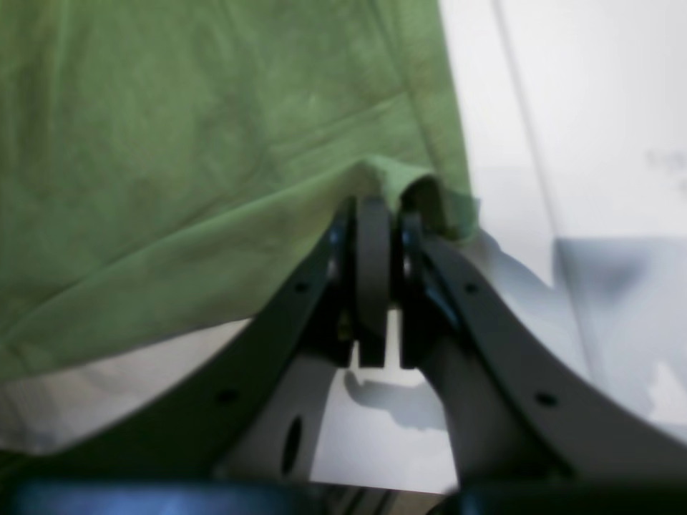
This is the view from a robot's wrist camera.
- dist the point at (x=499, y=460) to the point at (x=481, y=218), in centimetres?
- roughly 9.2 centimeters
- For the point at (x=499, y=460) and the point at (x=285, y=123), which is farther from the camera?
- the point at (x=285, y=123)
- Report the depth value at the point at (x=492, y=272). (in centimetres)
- Around 13.9 centimeters.
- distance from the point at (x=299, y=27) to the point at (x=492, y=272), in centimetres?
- The distance is about 11.3 centimeters.
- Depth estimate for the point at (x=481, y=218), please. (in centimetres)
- Around 13.5 centimeters.
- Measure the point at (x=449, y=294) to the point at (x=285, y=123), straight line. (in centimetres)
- About 10.5 centimeters apart.
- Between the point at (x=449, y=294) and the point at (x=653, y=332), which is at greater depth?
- The point at (x=653, y=332) is deeper.
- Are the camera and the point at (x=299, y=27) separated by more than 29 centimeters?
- no
